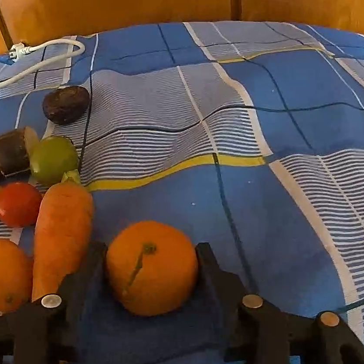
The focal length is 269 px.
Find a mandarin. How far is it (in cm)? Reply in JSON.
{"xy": [151, 266], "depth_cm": 9.5}
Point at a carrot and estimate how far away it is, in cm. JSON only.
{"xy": [63, 236], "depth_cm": 11.6}
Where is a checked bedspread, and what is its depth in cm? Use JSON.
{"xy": [331, 158], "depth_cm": 15.3}
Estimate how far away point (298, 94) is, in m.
0.205
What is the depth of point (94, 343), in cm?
9.9
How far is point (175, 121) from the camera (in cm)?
20.0
